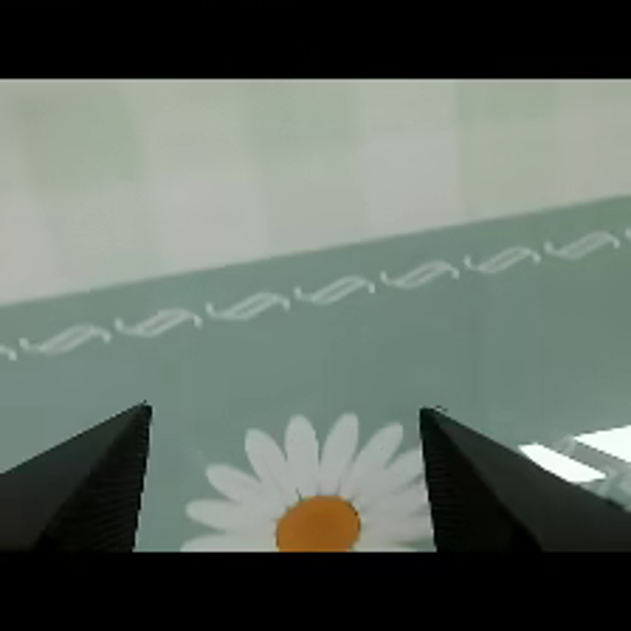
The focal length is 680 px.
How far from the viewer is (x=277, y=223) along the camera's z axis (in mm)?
260

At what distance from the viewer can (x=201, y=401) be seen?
0.275 metres

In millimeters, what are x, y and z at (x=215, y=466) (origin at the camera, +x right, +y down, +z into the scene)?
(-33, 59, 284)

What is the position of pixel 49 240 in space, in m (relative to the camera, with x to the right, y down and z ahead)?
(-0.090, -0.032, 0.249)

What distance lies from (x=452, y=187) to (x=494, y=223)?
2.4 cm

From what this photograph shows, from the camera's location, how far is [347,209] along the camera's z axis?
0.263 meters

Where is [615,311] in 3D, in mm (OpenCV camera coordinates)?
(141, -7, 296)

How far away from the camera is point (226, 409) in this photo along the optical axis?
0.278 meters

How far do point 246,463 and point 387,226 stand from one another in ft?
0.375

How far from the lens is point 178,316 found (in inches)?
10.39

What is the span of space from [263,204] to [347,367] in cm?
7.6

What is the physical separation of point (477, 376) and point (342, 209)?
0.315 ft

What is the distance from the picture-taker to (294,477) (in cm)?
29.3

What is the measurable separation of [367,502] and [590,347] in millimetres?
121

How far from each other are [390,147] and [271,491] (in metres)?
0.151

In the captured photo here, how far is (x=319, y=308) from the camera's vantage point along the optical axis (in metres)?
0.272

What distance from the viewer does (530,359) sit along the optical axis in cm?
29.6

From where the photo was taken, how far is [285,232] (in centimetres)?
26.2
